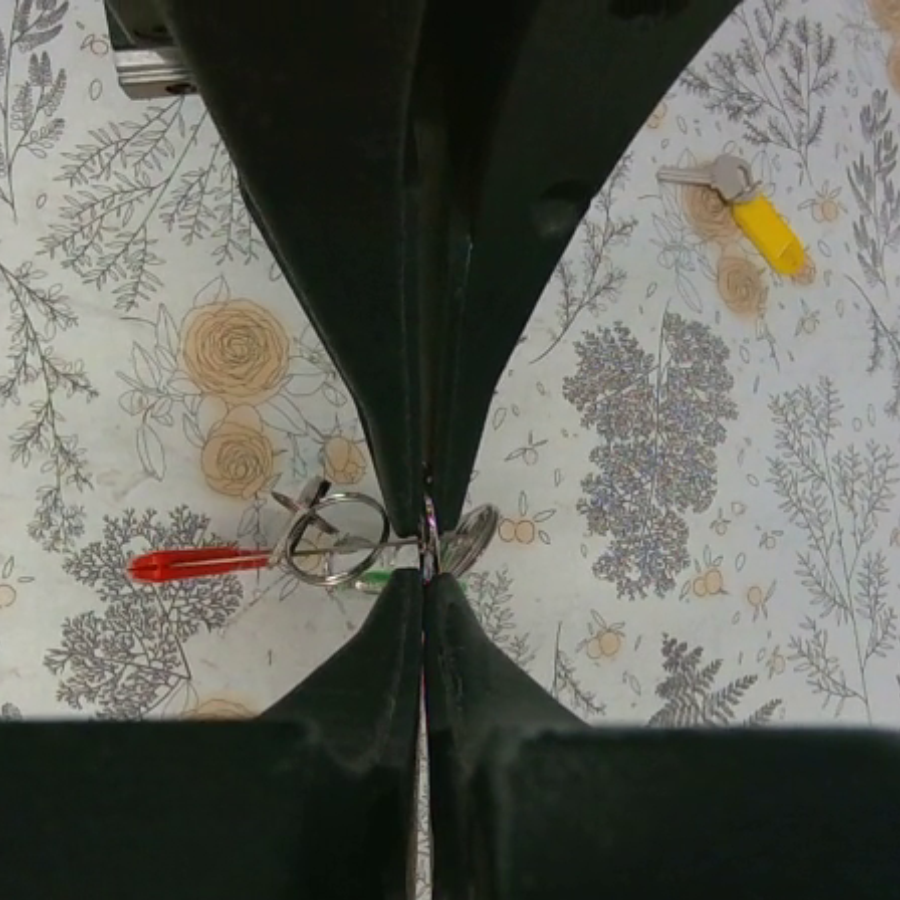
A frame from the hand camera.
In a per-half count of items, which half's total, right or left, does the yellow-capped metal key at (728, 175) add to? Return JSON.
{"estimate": "right"}
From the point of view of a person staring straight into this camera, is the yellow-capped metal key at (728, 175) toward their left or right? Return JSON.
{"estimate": "left"}
